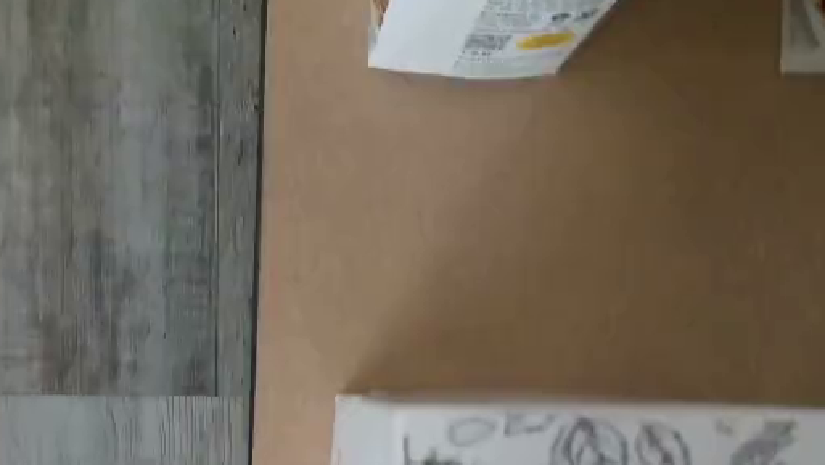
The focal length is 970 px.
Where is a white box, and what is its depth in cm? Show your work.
Location: (459, 16)
Edges: (372, 17), (600, 17)
Span in the image = 600 - 372 = 228 px
Real span ≈ 6.0 cm
Distance = focal length × real span / span in the image = 970 × 6.0 / 228 = 25.5 cm
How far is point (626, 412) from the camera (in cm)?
11.5
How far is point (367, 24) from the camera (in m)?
0.299
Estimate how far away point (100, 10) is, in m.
0.371
